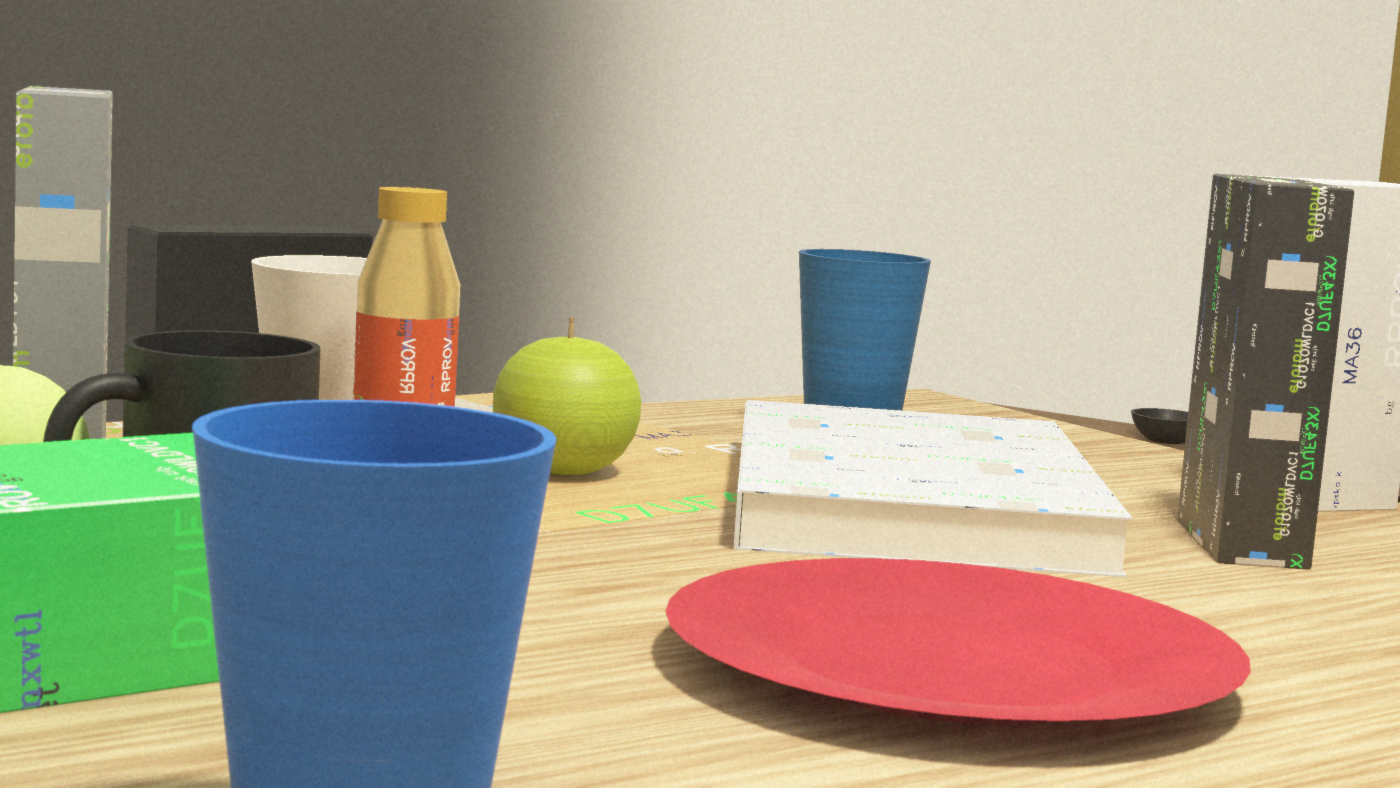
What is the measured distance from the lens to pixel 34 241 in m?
0.850

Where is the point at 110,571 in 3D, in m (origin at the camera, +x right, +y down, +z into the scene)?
(-0.174, 0.053, 0.604)

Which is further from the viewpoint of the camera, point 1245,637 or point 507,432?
point 1245,637

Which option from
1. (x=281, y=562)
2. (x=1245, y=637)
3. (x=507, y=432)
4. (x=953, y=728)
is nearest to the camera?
(x=281, y=562)

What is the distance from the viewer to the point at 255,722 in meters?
0.486

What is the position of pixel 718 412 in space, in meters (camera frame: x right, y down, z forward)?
(0.011, 0.011, 1.197)

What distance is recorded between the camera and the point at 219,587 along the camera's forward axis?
19.16 inches

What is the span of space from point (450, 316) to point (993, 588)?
0.281 metres

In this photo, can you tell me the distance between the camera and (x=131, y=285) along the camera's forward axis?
260.4 centimetres

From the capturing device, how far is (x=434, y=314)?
0.899 meters

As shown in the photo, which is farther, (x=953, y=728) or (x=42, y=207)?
(x=42, y=207)

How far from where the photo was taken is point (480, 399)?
118.6cm

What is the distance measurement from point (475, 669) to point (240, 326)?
86.33 inches

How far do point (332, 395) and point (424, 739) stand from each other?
1.664ft

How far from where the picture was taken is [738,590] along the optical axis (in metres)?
0.738

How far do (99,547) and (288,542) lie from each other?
0.157 meters

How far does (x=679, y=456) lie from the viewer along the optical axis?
1.051 m
